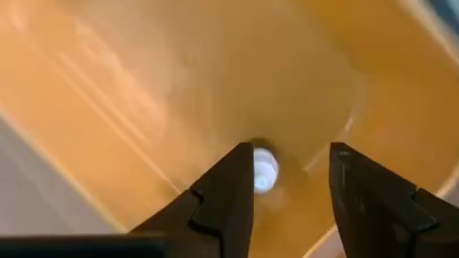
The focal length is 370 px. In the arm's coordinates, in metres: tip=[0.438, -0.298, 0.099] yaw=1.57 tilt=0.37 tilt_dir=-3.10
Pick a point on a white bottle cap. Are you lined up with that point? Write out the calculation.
White bottle cap: at (263, 170)
Where the gripper would land: (281, 129)
Gap right in the picture ≈ -0.010 m
Gap up in the picture ≈ -0.020 m
Picture right, in the arm's axes = (cos(yaw), sin(yaw)) = (cos(1.57), sin(1.57)) = (0.001, 1.000)
Picture up, in the arm's axes = (-sin(yaw), cos(yaw)) = (-1.000, 0.001)
Move = gap right × picture right + gap up × picture up = -0.010 × (0.001, 1.000) + (-0.020) × (-1.000, 0.001) = (0.020, -0.010) m
New position = tip + move = (0.438, -0.298) + (0.020, -0.010) = (0.458, -0.308) m
Distance to move = √(0.020² + (-0.010)²) = 0.022 m
Lined up (within 0.02 m)? 0.022 ≥ 0.02, so no
